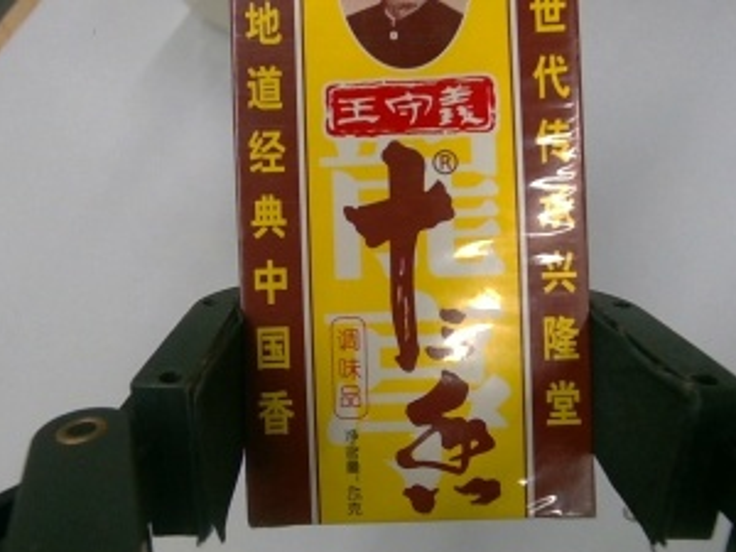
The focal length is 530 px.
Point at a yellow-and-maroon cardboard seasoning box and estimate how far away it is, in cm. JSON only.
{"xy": [408, 96], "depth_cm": 8.1}
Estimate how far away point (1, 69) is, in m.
0.339
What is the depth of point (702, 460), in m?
0.063
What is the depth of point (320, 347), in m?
0.080
